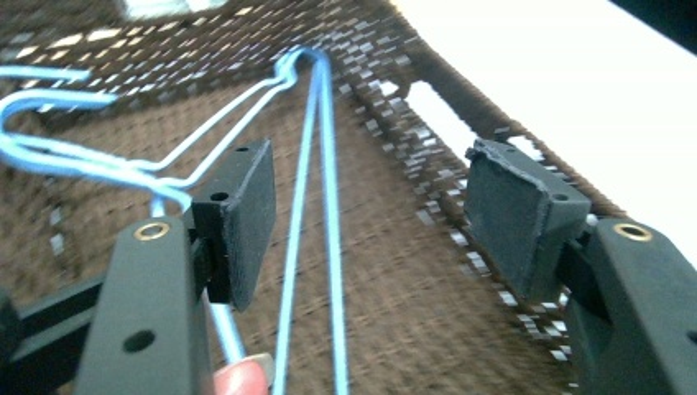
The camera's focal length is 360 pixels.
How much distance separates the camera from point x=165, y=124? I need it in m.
0.301 meters

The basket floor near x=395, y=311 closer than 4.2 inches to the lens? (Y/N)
N

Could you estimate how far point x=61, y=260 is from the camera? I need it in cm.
22.4 centimeters

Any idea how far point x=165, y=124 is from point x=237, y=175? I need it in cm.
25.3 centimeters

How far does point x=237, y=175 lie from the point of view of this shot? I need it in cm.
9.0 centimeters

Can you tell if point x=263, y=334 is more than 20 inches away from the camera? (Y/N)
N

